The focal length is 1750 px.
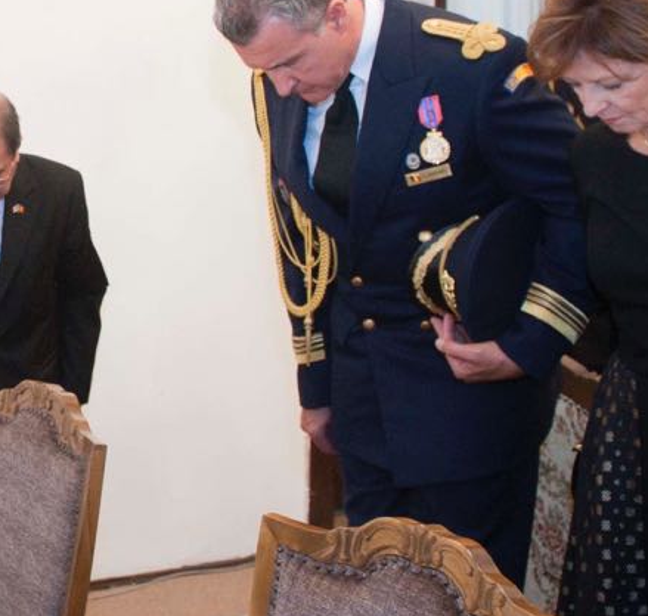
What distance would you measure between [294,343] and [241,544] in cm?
233

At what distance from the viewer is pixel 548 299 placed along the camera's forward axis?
8.80 feet

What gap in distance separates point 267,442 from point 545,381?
2546 millimetres

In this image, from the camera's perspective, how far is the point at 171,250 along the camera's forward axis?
5.10 meters

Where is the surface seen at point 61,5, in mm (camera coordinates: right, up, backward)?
(-732, 844, -4811)

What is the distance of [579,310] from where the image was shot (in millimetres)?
2690

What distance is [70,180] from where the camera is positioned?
3.77 meters

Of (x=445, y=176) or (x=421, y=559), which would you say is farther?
(x=445, y=176)

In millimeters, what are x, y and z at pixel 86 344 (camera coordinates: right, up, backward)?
(-525, -82, -3850)

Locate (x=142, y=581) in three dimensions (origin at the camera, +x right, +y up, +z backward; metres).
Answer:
(-0.53, -0.79, -5.11)

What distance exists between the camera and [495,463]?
2824 millimetres

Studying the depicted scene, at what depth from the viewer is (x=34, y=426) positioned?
266 cm

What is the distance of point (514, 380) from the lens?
281 cm

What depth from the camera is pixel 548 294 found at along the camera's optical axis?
268 cm

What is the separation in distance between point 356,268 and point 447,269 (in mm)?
205

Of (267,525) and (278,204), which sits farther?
(278,204)

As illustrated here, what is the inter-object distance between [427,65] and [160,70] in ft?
7.75

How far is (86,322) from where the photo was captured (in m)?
3.85

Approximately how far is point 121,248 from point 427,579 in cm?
330

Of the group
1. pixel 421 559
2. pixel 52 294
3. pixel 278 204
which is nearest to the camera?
pixel 421 559

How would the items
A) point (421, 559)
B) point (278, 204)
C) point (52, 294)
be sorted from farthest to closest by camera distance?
1. point (52, 294)
2. point (278, 204)
3. point (421, 559)

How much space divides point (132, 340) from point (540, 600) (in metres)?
1.96

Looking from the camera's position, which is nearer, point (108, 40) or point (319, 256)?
point (319, 256)
